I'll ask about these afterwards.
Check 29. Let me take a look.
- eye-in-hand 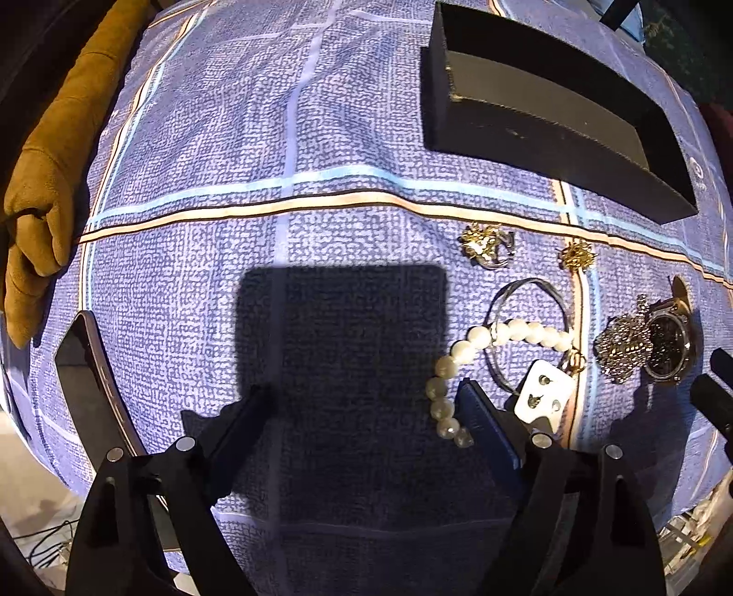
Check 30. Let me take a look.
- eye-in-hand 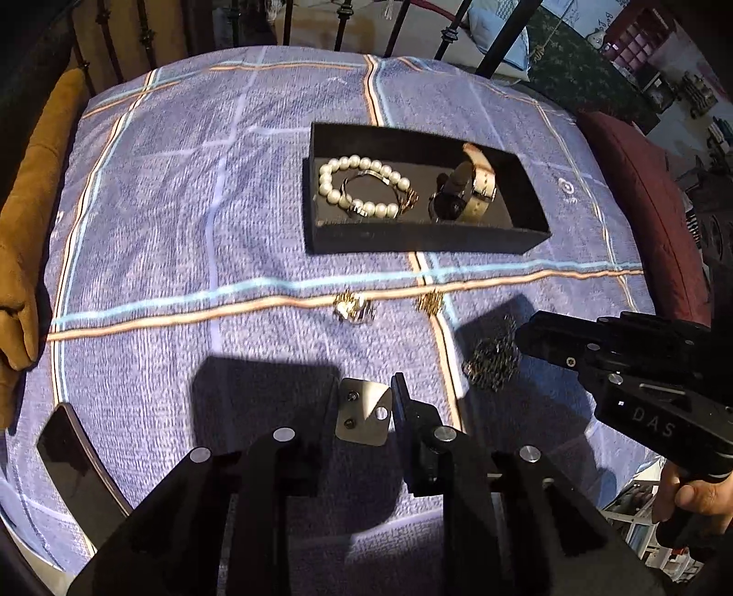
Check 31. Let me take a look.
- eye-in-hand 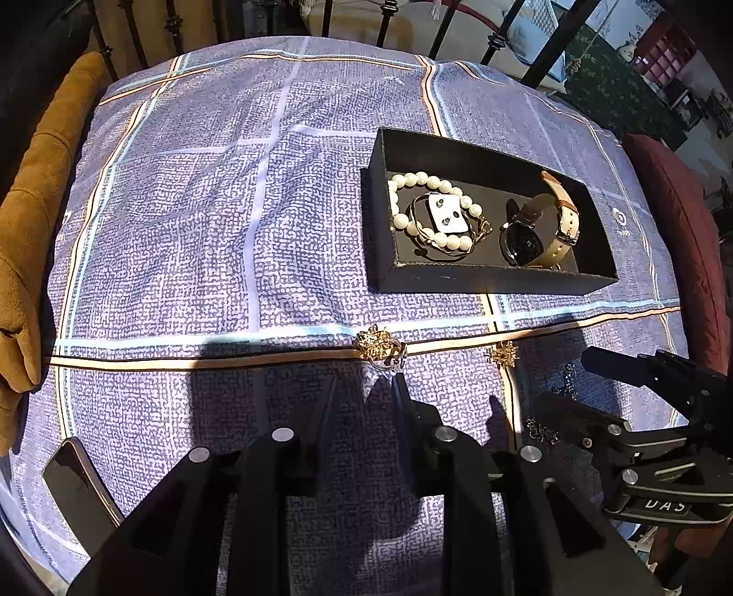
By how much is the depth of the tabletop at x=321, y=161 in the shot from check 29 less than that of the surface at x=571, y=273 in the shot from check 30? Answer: 127 mm
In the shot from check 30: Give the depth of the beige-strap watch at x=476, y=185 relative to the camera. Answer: Approx. 175 mm
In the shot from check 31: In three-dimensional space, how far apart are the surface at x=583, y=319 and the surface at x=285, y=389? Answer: Approx. 239 mm
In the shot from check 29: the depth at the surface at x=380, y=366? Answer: Approx. 114 mm
